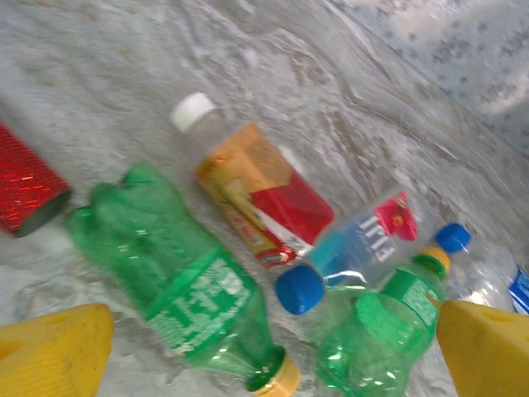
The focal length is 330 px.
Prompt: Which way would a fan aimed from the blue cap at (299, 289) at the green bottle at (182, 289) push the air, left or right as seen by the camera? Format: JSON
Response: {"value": "left"}

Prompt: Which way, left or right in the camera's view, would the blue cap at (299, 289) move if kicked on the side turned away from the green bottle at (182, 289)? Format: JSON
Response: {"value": "left"}

